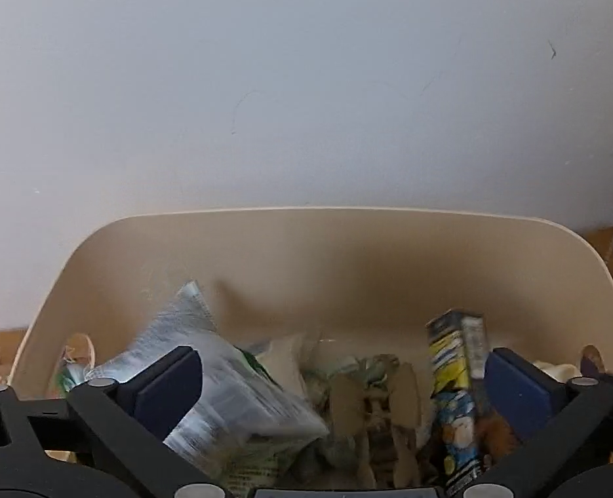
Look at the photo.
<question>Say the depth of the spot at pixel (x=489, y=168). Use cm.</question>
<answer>Approximately 32.6 centimetres.</answer>
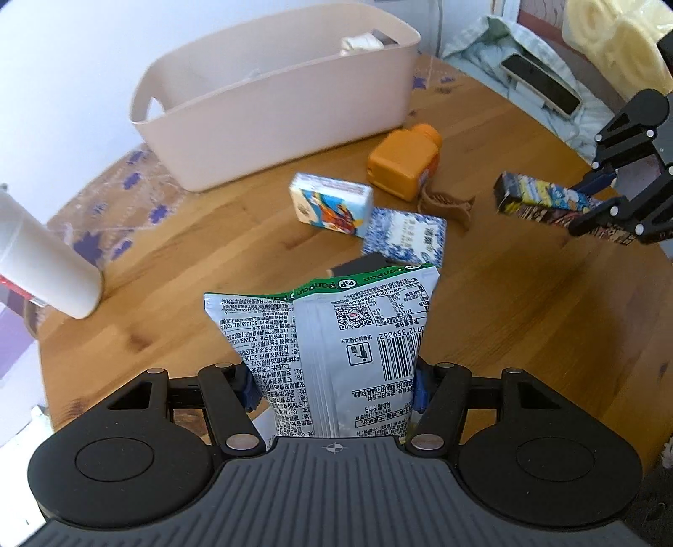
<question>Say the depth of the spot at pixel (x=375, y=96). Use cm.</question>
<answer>Approximately 25.2 centimetres.</answer>
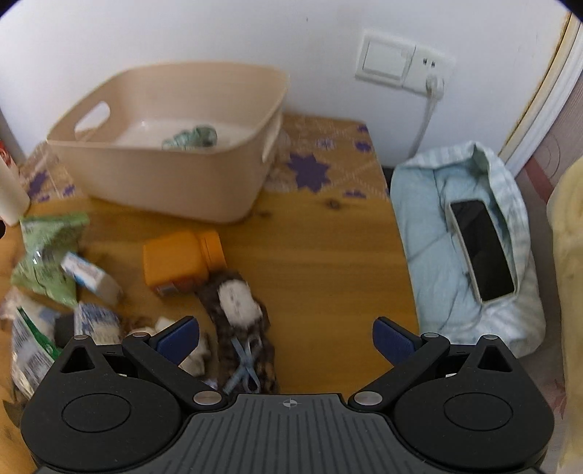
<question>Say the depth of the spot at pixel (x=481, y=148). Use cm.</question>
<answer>Approximately 36.0 centimetres.</answer>
